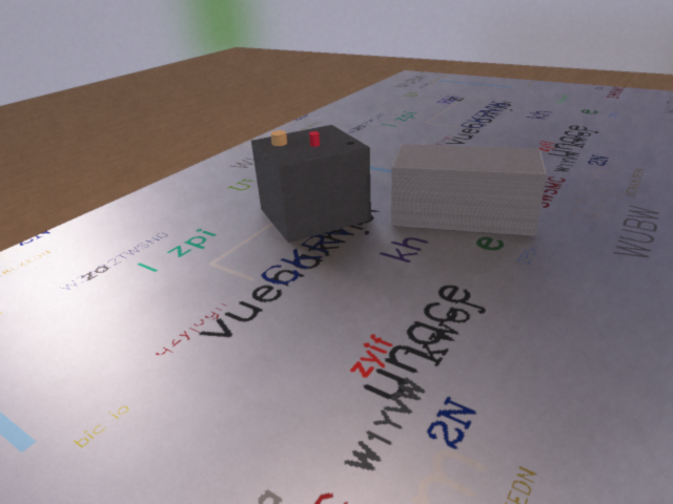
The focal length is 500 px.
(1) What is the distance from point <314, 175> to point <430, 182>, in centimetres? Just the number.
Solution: 7.8
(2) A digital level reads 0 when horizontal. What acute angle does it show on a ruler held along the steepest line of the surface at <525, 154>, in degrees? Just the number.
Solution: 0
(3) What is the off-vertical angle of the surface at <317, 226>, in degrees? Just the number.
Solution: 0
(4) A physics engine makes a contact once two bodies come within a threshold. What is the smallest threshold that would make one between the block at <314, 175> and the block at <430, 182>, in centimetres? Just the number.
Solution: 1.7
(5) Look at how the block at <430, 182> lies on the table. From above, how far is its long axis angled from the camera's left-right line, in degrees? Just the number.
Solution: 14
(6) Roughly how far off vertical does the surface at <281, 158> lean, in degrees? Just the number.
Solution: 89
